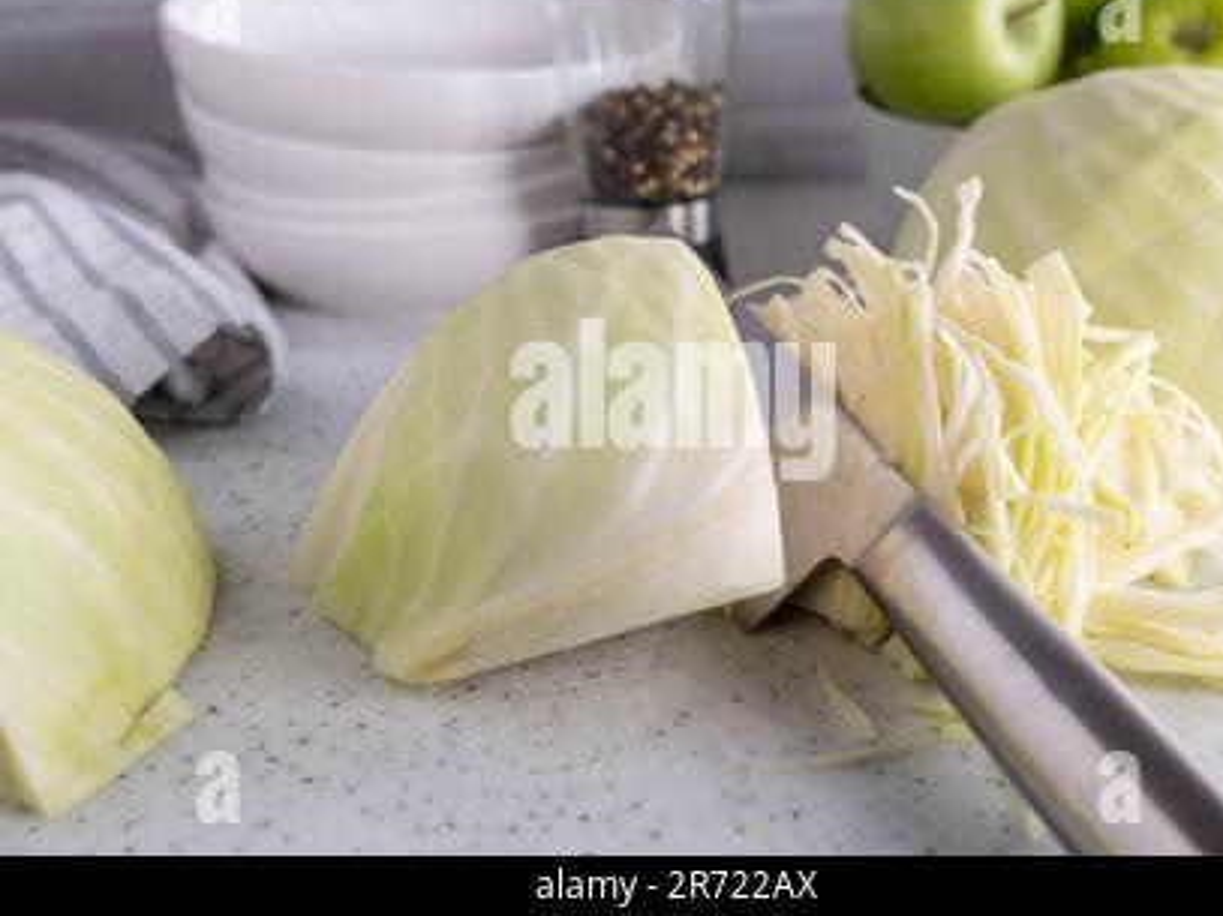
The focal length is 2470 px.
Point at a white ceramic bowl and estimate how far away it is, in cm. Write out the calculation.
Pixel: (371, 55)
Endpoints: (163, 37), (557, 76)
Size in pixels = √((557 - 163)² + (76 - 37)²) = 396 px
Physical size ≈ 16.1 cm
Depth = focal length × physical size / size in pixels = 2470 × 16.1 / 396 = 100.4 cm
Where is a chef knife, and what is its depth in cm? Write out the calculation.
Pixel: (993, 647)
Endpoints: (734, 310), (1197, 851)
Size in pixels = √((1197 - 734)² + (851 - 310)²) = 712 px
Physical size ≈ 18.0 cm
Depth = focal length × physical size / size in pixels = 2470 × 18.0 / 712 = 62.4 cm
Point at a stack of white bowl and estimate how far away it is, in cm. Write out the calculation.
Pixel: (374, 130)
Endpoints: (169, 61), (575, 196)
Size in pixels = √((575 - 169)² + (196 - 61)²) = 428 px
Physical size ≈ 16.5 cm
Depth = focal length × physical size / size in pixels = 2470 × 16.5 / 428 = 95.2 cm
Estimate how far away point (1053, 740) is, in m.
0.61
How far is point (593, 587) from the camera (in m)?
0.67
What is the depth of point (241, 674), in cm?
69.4
